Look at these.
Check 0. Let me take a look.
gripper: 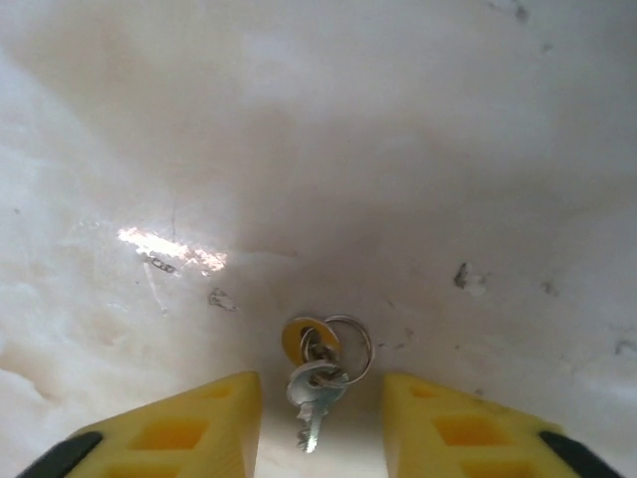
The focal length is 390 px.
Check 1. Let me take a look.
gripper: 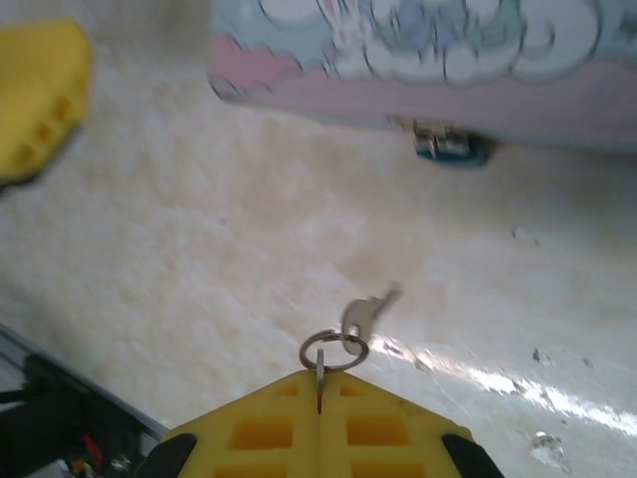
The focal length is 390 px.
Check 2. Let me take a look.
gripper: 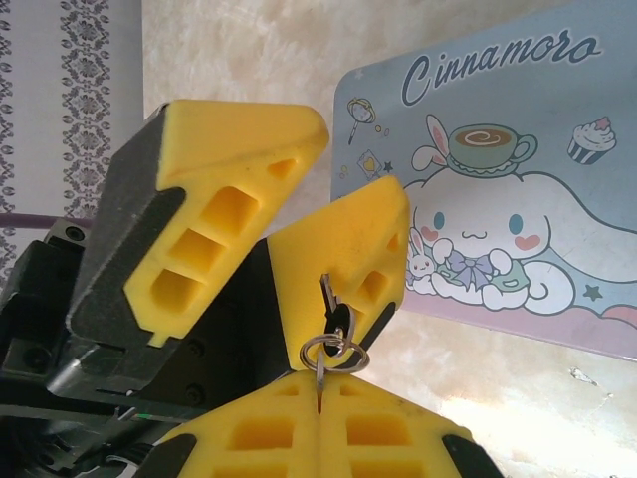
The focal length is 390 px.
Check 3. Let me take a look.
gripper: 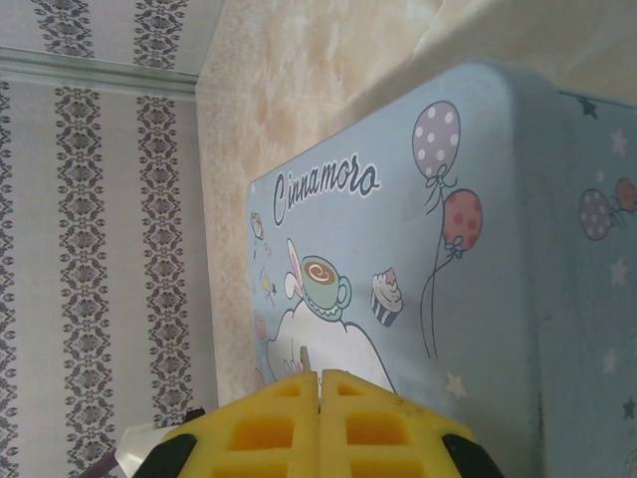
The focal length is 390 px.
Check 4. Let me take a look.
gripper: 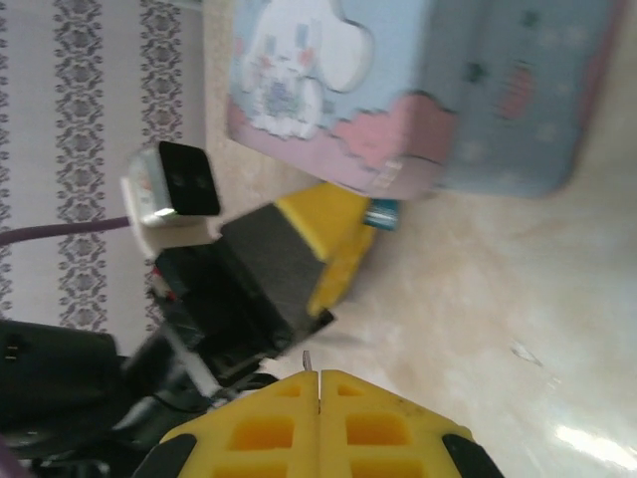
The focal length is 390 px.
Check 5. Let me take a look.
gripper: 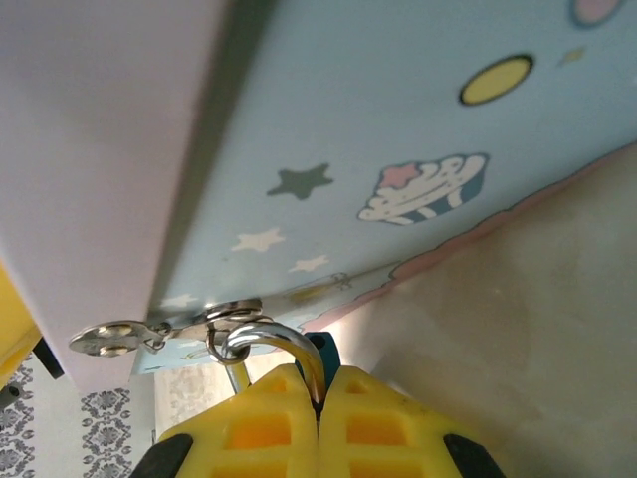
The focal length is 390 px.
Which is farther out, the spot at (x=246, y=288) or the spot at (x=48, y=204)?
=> spot at (x=246, y=288)
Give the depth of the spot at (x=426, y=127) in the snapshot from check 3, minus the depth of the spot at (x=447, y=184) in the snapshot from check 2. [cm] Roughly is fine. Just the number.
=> -10
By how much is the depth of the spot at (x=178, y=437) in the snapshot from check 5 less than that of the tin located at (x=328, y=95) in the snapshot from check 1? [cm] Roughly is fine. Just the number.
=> 7
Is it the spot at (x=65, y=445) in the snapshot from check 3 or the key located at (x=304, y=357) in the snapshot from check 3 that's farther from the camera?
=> spot at (x=65, y=445) in the snapshot from check 3
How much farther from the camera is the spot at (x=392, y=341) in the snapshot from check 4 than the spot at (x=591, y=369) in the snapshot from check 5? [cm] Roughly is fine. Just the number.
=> 16
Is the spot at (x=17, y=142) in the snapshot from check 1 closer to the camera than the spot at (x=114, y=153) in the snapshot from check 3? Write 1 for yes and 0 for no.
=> 1
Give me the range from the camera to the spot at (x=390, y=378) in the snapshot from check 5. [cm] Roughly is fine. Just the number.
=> 10
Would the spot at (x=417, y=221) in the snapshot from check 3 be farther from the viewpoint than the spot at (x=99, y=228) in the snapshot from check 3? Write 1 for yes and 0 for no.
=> 0
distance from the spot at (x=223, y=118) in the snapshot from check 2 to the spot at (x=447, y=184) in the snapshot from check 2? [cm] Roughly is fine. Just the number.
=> 12
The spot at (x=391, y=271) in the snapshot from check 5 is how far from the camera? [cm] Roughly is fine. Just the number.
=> 9
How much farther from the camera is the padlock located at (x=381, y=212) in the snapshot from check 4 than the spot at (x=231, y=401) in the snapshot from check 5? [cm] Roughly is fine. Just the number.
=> 10
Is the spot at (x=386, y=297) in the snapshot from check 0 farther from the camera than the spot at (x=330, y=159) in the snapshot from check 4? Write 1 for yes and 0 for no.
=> 0
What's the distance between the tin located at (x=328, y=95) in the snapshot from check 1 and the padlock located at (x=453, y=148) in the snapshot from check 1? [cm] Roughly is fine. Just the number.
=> 5
